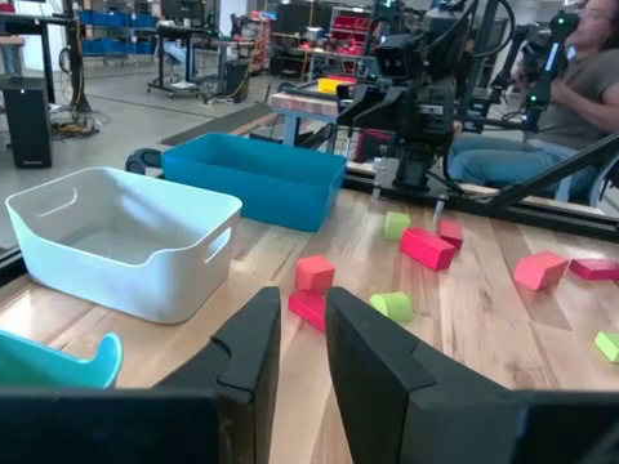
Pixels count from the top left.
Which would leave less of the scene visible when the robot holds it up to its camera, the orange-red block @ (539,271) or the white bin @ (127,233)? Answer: the white bin
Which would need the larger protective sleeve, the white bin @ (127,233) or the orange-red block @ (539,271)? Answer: the white bin
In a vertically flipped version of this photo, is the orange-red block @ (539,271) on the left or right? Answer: right
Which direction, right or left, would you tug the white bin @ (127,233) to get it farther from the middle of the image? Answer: left
